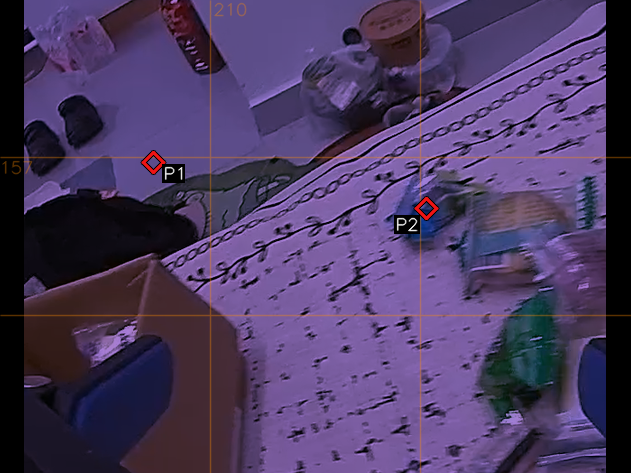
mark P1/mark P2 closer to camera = mark P2
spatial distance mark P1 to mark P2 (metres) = 1.35
